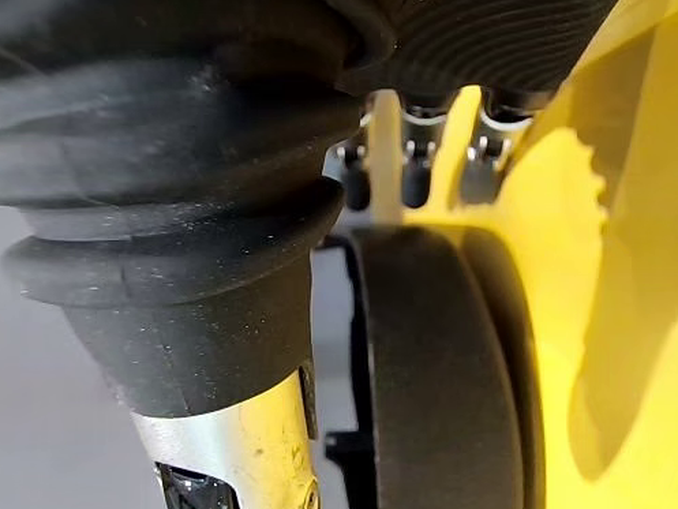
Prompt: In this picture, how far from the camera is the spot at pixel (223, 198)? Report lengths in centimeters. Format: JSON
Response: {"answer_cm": 6.1}

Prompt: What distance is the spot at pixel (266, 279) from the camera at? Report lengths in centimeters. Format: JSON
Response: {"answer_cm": 7.4}

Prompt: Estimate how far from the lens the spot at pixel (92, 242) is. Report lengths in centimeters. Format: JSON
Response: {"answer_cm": 6.5}

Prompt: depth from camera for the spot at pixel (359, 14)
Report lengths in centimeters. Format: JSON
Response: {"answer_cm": 6.2}

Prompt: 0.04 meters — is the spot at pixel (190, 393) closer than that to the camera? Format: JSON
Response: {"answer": false}

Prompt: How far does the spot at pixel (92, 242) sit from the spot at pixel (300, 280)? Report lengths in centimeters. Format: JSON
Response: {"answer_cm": 3.5}

